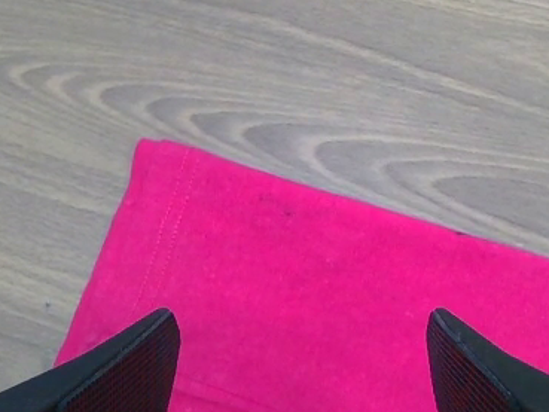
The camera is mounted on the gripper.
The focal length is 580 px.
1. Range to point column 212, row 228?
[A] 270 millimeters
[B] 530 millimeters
A
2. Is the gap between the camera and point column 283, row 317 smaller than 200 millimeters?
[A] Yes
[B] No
B
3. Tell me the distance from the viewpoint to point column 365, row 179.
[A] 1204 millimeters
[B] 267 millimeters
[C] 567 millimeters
B
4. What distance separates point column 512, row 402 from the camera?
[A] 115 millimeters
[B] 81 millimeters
B
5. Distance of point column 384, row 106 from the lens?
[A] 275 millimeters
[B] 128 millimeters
A
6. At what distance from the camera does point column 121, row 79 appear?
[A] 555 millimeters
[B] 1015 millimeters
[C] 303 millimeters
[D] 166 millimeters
C
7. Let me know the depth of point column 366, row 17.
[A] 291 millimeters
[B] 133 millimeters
A
